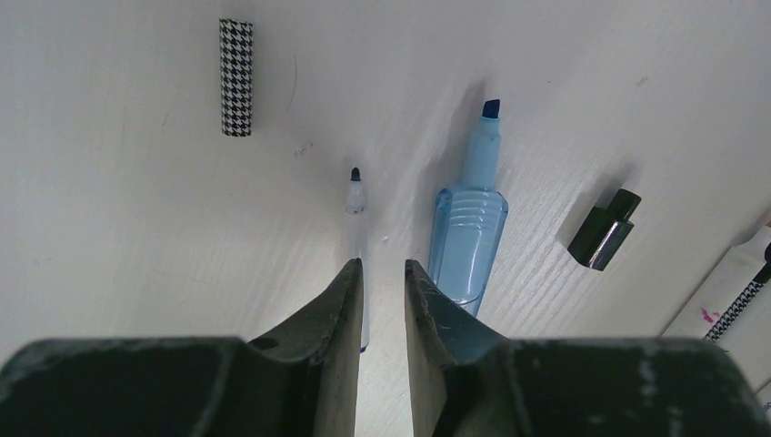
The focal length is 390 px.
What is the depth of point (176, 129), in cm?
13.5
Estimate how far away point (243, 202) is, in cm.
14.9
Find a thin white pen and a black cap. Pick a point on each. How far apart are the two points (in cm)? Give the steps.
Thin white pen: pixel (357, 196), depth ≈ 14.8 cm
Black cap: pixel (605, 228), depth ≈ 15.4 cm
Difference in the image plane ≈ 9.8 cm
Depth difference = 15.4 - 14.8 = 0.6 cm
Straight-line distance = sqrt(difference in the image plane^2 + depth difference^2) = sqrt(9.8^2 + 0.6^2) = 9.8 cm
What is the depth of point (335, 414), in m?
0.070
